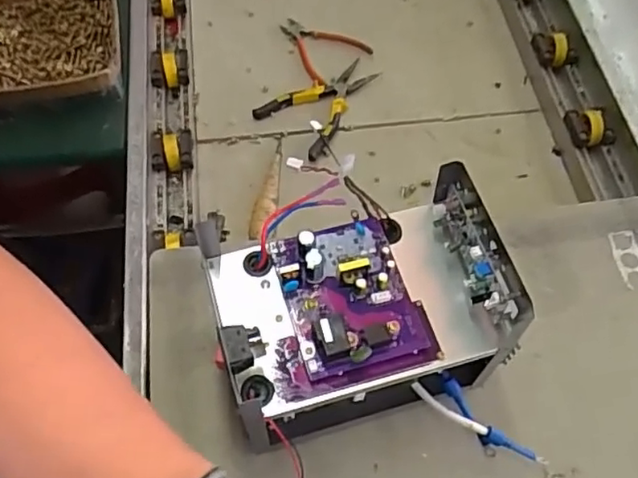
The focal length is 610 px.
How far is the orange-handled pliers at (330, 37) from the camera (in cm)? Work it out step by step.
Edges: (287, 20), (323, 81)
Actual span across the view: about 10.9 cm
Span in pixels = sqrt((323 - 287)^2 + (81 - 20)^2) = 71 px
Depth = focal length * actual span / span in pixels = 610 * 10.9 / 71 = 93.6 cm
